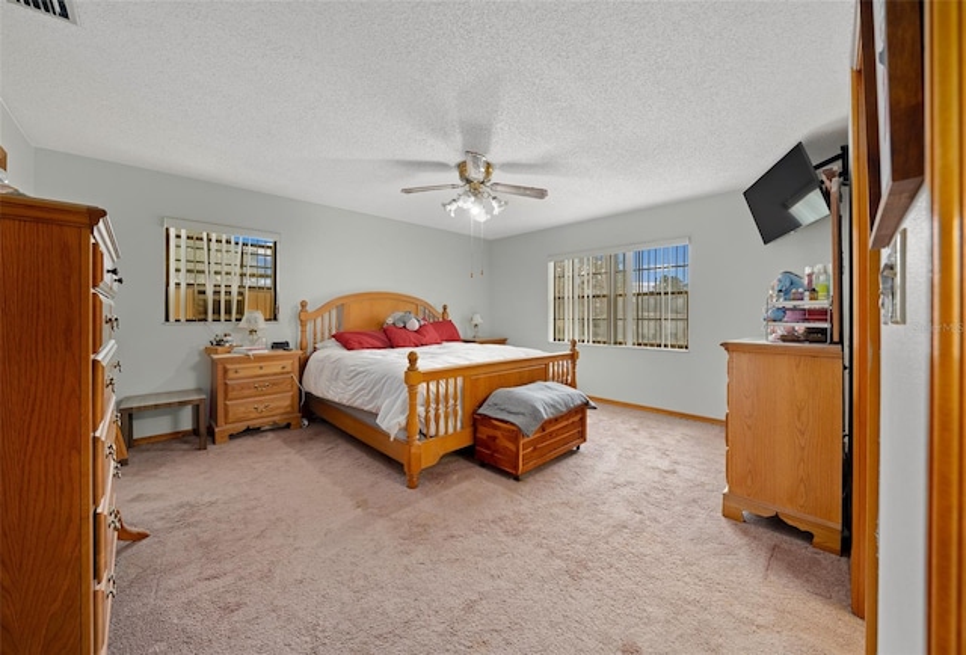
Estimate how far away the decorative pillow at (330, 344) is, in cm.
440.0
